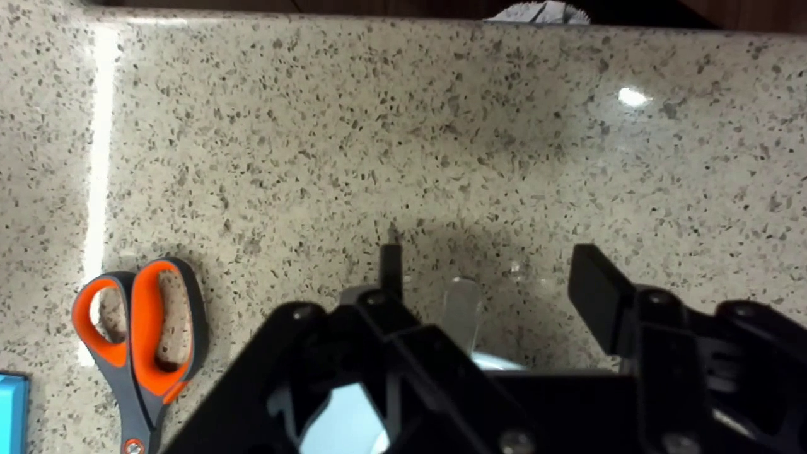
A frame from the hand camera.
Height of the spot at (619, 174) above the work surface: 0 cm
